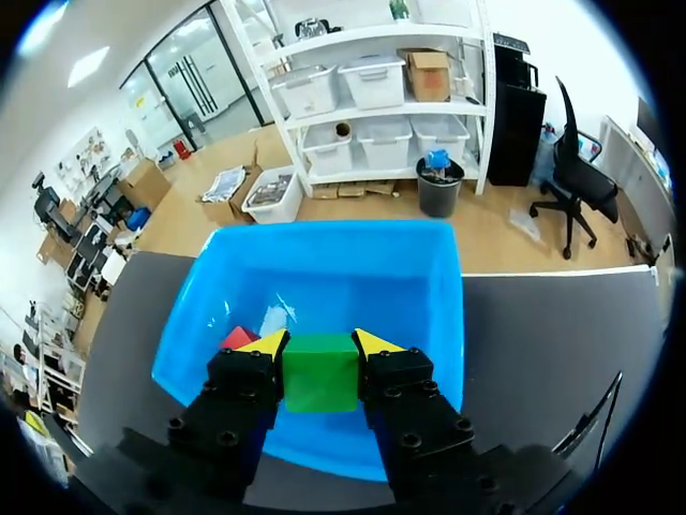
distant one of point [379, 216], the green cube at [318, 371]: point [379, 216]
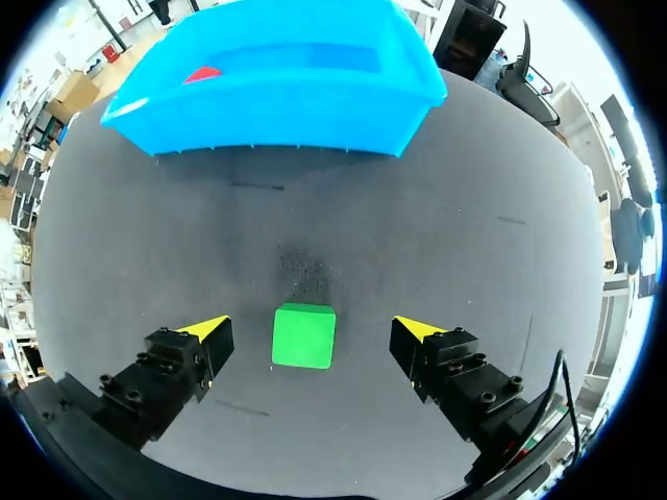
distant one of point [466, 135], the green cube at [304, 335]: point [466, 135]
